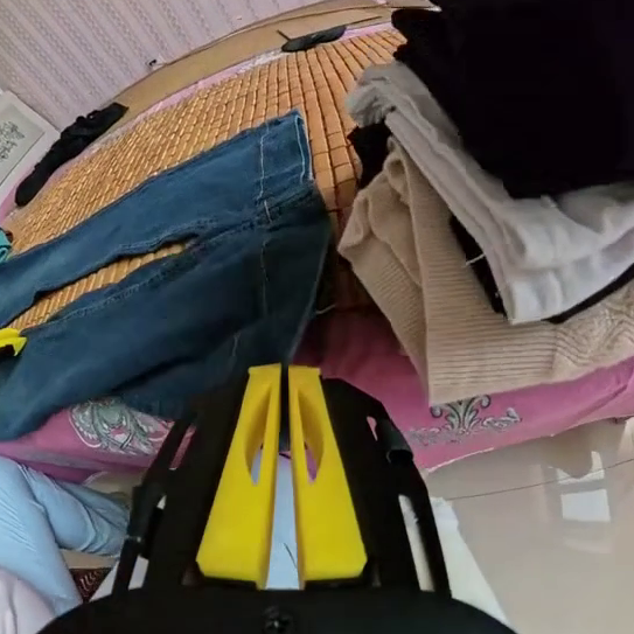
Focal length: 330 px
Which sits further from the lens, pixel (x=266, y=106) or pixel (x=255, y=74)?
Pixel (x=255, y=74).
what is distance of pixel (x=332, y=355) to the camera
27.6 cm.
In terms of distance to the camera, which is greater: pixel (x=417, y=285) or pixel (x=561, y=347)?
Pixel (x=417, y=285).
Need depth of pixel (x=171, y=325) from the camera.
31.4 cm.
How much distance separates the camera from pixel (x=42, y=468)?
51.1 cm.
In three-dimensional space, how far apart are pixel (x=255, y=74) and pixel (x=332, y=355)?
84.3 cm.
